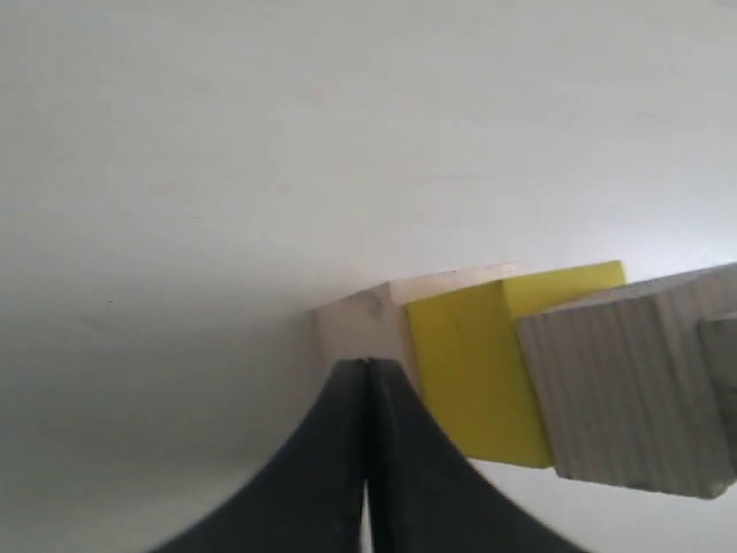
1. What is the direct line distance between point (103, 159) and point (478, 444) (centimetres)?
21.0
2. Guess how far point (154, 512) is from the lens. Use centimetres.
24.4
3. How far back from the lens is point (50, 533) (centimetres)?
22.5
